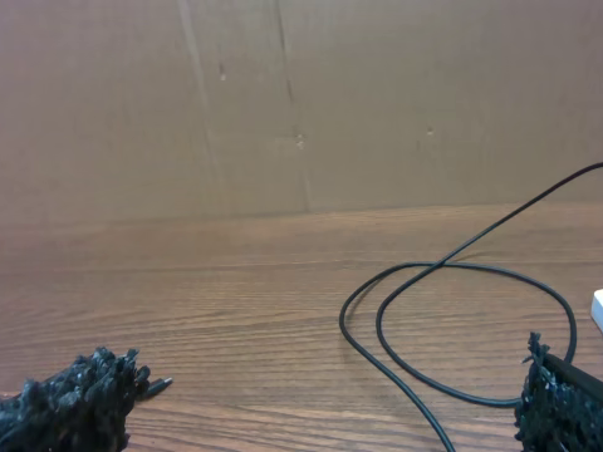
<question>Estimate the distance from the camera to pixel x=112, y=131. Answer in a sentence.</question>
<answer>The camera depth at pixel x=112, y=131 is 69.0 cm.</answer>
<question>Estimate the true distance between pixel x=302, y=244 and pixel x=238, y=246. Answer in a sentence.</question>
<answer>The vector from pixel x=302, y=244 to pixel x=238, y=246 has a length of 9.5 cm.</answer>
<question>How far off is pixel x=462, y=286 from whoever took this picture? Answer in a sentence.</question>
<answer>Relative to the camera, pixel x=462, y=286 sits at a depth of 41.6 cm.</answer>
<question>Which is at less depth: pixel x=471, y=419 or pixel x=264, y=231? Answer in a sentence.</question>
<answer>Of pixel x=471, y=419 and pixel x=264, y=231, nearest the camera position is pixel x=471, y=419.</answer>
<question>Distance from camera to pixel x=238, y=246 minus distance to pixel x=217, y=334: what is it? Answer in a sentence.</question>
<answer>The additional distance from the camera to pixel x=238, y=246, beyond pixel x=217, y=334, is 17.4 cm.</answer>
